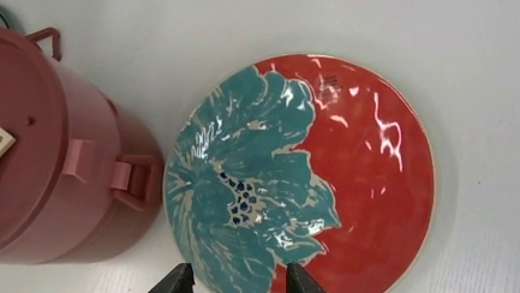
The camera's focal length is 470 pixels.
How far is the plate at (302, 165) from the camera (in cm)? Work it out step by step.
True size ≈ 21.1 cm
Edges: (165, 208), (432, 163)
Size in pixels = √((432 - 165)² + (208 - 163)²) = 271 px
Depth = focal length × true size / size in pixels = 470 × 21.1 / 271 = 36.6 cm
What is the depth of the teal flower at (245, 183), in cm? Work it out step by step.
True size ≈ 17.2 cm
Edges: (224, 83), (268, 287)
Size in pixels = √((268 - 224)² + (287 - 83)²) = 209 px
Depth = focal length × true size / size in pixels = 470 × 17.2 / 209 = 38.7 cm
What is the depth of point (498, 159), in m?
0.359
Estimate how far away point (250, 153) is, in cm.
39.5
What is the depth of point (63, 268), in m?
0.433
